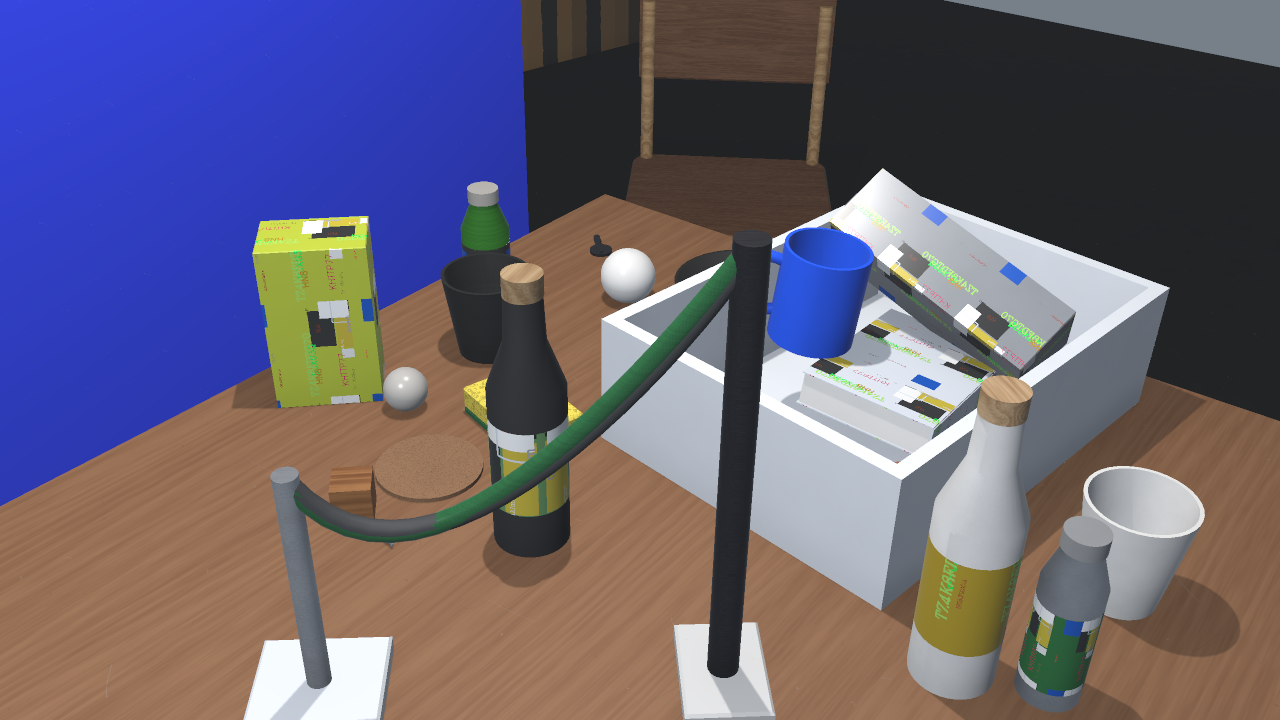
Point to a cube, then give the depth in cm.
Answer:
(353, 490), 97.1 cm

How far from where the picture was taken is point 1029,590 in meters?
0.93

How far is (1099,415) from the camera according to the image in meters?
1.09

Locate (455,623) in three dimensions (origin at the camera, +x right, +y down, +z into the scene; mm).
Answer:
(-133, 189, 895)

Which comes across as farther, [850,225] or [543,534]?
[850,225]

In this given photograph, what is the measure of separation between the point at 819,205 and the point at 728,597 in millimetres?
1950

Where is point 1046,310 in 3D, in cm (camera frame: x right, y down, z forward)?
(33.8, -4.1, 103.7)

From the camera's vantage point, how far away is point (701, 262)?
133.5 cm

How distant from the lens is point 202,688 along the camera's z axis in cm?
83.9

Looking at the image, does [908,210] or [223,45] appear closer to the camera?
[908,210]

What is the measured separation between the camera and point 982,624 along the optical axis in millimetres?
804

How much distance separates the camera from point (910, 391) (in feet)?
3.34

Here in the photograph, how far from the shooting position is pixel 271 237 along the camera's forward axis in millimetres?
1065

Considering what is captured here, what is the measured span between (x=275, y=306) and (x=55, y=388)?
0.861ft

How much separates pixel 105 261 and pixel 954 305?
774mm

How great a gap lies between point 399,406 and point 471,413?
6.4cm

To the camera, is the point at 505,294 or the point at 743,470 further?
the point at 505,294

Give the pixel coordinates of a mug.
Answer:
(818,293)

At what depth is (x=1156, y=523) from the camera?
92.2cm
